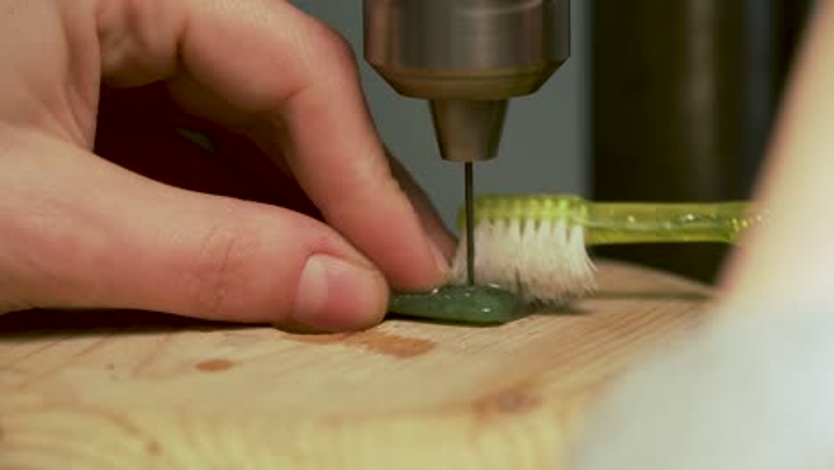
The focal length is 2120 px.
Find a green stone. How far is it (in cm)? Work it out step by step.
Position in the image: (458, 305)
Opposite edges: (389, 303), (519, 305)
Span in the image = √((519 - 389)² + (305 - 303)²) = 130 px
Physical span ≈ 2.4 cm
Distance from the camera = focal length × physical span / span in the image = 2120 × 2.4 / 130 = 39.1 cm
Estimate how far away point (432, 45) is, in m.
0.37
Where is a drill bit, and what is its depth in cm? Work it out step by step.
Position in the image: (469, 219)
Opposite edges: (467, 162), (471, 283)
Span in the image = √((471 - 467)² + (283 - 162)²) = 121 px
Physical span ≈ 2.3 cm
Distance from the camera = focal length × physical span / span in the image = 2120 × 2.3 / 121 = 40.3 cm
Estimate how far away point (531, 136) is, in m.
0.55
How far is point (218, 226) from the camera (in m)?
0.38
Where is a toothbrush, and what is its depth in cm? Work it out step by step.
Position in the image: (565, 234)
Opposite edges: (455, 259), (761, 216)
Span in the image = √((761 - 455)² + (259 - 216)²) = 309 px
Physical span ≈ 5.9 cm
Distance from the camera = focal length × physical span / span in the image = 2120 × 5.9 / 309 = 40.5 cm
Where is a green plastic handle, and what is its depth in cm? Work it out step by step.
Position in the image: (622, 219)
Opposite edges: (462, 212), (758, 223)
Span in the image = √((758 - 462)² + (223 - 212)²) = 296 px
Physical span ≈ 5.6 cm
Distance from the camera = focal length × physical span / span in the image = 2120 × 5.6 / 296 = 40.1 cm
